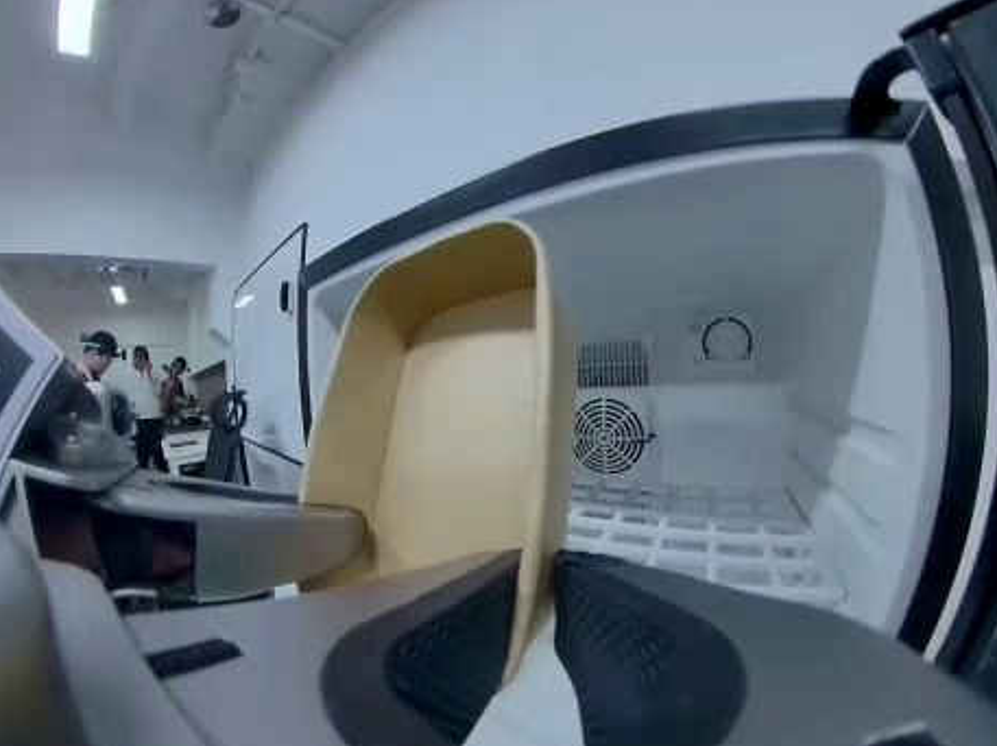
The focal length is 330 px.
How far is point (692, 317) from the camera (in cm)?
29.7
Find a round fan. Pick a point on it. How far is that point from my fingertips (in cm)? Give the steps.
Where the fingertips would meet: at (519, 544), depth ≈ 10.7 cm
Round fan: at (607, 435), depth ≈ 33.9 cm
Ahead = object depth − fingertip depth = 33.9 − 10.7 = 23.2 cm
Right of the fingertips ≈ 7.8 cm
Down from the fingertips ≈ -0.6 cm
Total distance = √(ahead² + right² + down²) = √(23.2² + 7.8² + (-0.6)²) = 24.5 cm
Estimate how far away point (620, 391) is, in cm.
33.6
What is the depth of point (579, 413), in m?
0.355
